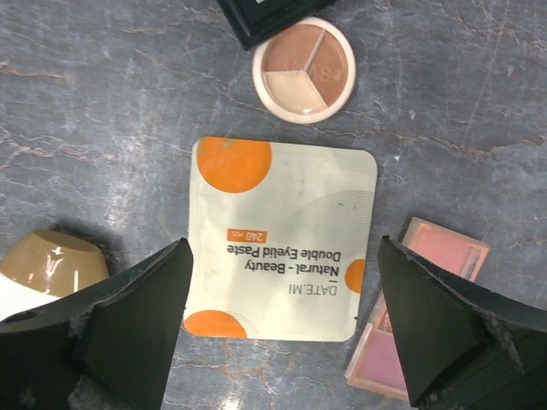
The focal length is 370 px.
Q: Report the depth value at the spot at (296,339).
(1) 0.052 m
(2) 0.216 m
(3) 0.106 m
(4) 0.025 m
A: (2) 0.216 m
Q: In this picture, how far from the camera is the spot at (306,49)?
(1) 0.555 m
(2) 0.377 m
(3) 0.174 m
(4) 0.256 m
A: (3) 0.174 m
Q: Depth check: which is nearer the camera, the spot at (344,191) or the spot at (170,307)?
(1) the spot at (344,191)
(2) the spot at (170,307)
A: (2) the spot at (170,307)
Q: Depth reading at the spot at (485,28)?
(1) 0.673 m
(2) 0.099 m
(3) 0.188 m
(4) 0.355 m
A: (3) 0.188 m
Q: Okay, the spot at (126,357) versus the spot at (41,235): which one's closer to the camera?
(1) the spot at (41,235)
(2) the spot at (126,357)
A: (2) the spot at (126,357)
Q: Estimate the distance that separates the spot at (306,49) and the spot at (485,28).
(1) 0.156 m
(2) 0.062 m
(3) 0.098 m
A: (3) 0.098 m
